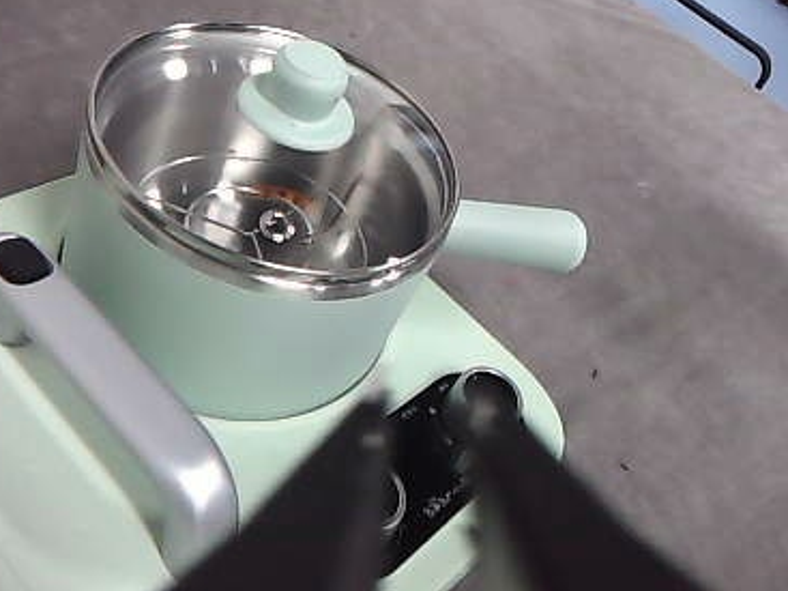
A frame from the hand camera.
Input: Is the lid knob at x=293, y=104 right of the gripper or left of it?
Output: left
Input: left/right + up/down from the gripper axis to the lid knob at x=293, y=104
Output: 55 mm left, 34 mm down
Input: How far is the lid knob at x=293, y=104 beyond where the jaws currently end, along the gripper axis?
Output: 263 mm
